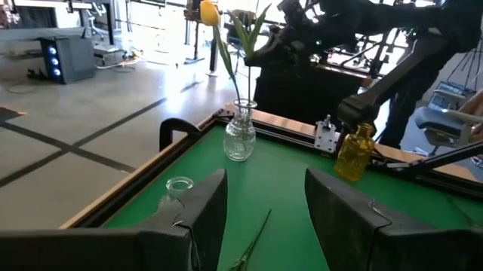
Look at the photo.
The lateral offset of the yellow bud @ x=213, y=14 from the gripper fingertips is 68mm to the left.
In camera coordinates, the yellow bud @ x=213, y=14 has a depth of 453mm.
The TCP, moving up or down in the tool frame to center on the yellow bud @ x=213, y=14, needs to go 117mm up.
